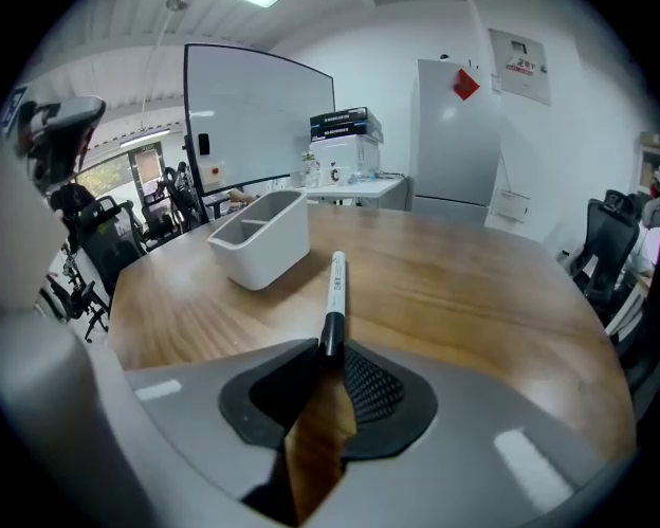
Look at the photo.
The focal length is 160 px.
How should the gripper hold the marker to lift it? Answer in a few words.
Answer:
Gently, around its barrel
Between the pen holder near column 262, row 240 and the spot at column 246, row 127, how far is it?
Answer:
997 millimeters.
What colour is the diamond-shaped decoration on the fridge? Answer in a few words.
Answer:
Red
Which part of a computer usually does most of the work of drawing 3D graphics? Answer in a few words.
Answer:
The graphics card (GPU)
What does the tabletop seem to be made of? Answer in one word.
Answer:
Wood
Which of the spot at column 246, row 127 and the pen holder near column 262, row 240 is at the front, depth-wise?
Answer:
The pen holder near column 262, row 240.
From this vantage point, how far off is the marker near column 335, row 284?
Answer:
165 millimeters.
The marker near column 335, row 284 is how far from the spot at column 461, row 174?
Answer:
1072 millimeters.
